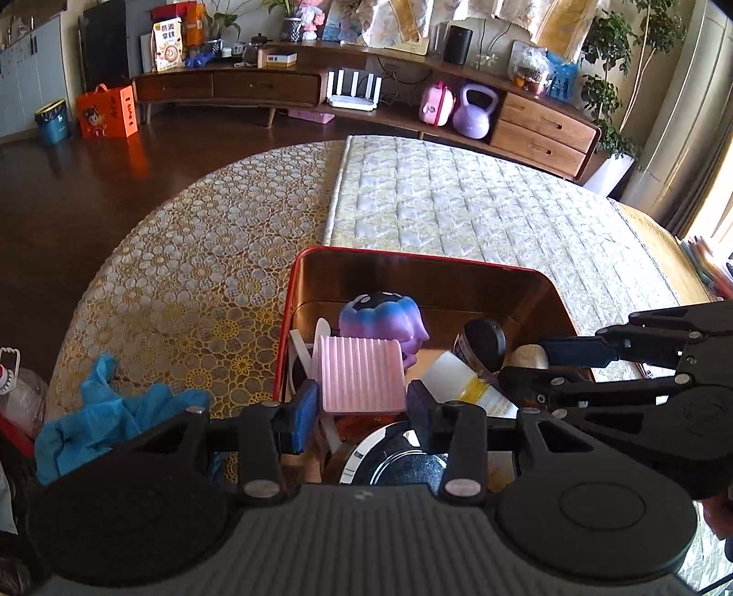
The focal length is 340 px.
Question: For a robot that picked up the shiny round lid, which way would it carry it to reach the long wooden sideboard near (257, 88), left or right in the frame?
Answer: left

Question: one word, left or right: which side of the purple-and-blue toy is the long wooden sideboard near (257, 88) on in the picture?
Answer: left

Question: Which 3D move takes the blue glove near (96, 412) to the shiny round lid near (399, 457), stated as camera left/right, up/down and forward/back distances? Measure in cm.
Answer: 16 cm to the right, 1 cm down, 0 cm forward

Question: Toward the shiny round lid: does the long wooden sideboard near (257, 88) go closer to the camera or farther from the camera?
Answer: closer

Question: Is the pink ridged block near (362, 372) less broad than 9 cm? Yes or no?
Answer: yes

